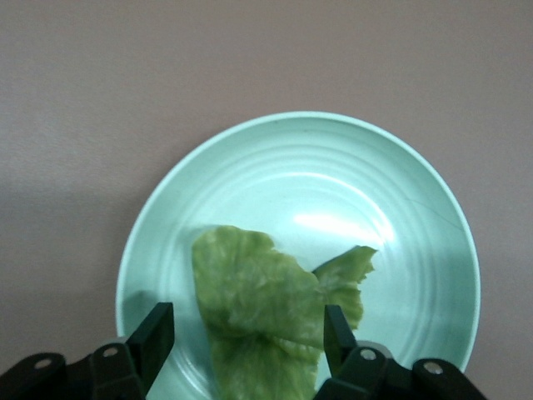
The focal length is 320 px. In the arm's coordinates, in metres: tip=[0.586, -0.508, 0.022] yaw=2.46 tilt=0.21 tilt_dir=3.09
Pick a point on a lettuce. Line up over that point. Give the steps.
Lettuce: pixel (261, 304)
Where the gripper would land: (248, 324)
Offset right in the image ~ 0.007 m
Offset up in the image ~ 0.010 m
Image right, in the arm's axes = (cos(yaw), sin(yaw)) = (cos(2.46), sin(2.46)) = (-0.777, 0.630)
Image up, in the arm's axes = (-sin(yaw), cos(yaw)) = (-0.630, -0.777)
Move = offset right * image right + offset up * image up = 0.007 * (-0.777, 0.630) + 0.010 * (-0.630, -0.777) = (-0.012, -0.003) m
Goal = tip + move = (0.586, -0.508) + (-0.012, -0.003) = (0.574, -0.511) m
Length of the move = sqrt((-0.012)**2 + (-0.003)**2) = 0.012 m
Lined up before moving (within 0.02 m)? 0.012 < 0.02, so yes
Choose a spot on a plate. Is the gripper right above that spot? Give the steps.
Plate: pixel (325, 182)
Where the gripper would land: (248, 324)
Offset right in the image ~ 0.048 m
Offset up in the image ~ 0.075 m
Image right, in the arm's axes = (cos(yaw), sin(yaw)) = (cos(2.46), sin(2.46)) = (-0.777, 0.630)
Image up, in the arm's axes = (-sin(yaw), cos(yaw)) = (-0.630, -0.777)
Move = offset right * image right + offset up * image up = 0.048 * (-0.777, 0.630) + 0.075 * (-0.630, -0.777) = (-0.085, -0.028) m
Goal = tip + move = (0.586, -0.508) + (-0.085, -0.028) = (0.501, -0.536) m
Length of the move = sqrt((-0.085)**2 + (-0.028)**2) = 0.089 m
Lined up (within 0.02 m)? 0.089 >= 0.02, so no
